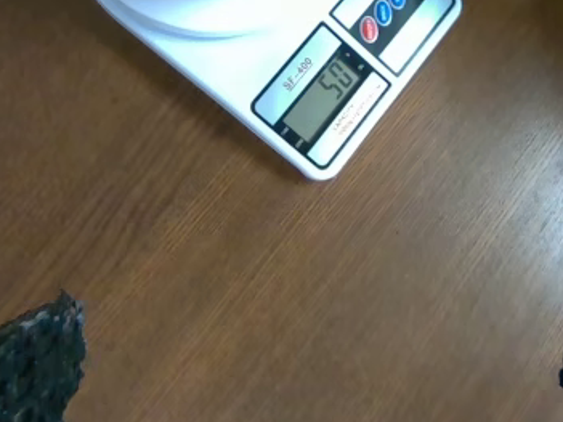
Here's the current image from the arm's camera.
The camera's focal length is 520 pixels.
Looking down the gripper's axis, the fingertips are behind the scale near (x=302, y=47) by 22.3 cm.
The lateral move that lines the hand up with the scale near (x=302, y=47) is 1.7 cm left.
